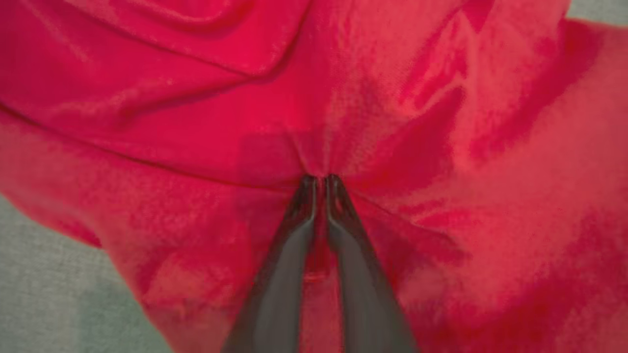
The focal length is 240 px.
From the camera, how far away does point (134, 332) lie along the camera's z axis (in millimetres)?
88

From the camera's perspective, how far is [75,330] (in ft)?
0.284

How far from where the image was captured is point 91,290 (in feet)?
0.283

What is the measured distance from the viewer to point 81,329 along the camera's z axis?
87 millimetres

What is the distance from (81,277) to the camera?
86mm

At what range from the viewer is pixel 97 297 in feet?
0.285

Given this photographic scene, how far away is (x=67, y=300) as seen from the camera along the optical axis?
0.281 feet

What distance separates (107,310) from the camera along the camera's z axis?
8.7 cm
